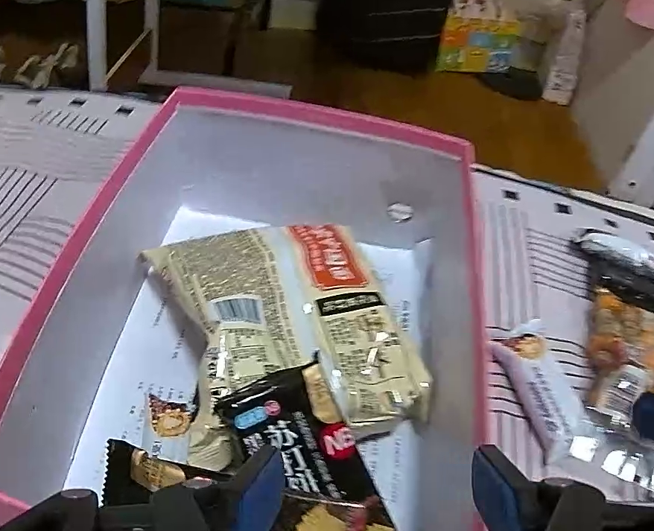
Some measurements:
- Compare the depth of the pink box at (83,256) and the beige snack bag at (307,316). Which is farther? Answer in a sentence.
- Of the pink box at (83,256) and the beige snack bag at (307,316), the more distant from the viewpoint is the beige snack bag.
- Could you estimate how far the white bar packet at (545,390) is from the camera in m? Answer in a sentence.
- The distance from the camera to the white bar packet at (545,390) is 0.327 m.
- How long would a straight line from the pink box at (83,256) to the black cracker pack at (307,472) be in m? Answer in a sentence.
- A straight line from the pink box at (83,256) to the black cracker pack at (307,472) would be 0.154 m long.
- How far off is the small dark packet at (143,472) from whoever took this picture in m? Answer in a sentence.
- The small dark packet at (143,472) is at a depth of 0.232 m.
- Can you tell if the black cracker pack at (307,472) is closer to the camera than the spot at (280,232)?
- yep
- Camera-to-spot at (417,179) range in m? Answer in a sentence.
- The z-distance from the camera to the spot at (417,179) is 0.380 m.
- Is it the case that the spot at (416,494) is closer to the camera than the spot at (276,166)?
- yep
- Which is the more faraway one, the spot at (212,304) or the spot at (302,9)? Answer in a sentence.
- Of the two, the spot at (212,304) and the spot at (302,9), the farther is the spot at (302,9).
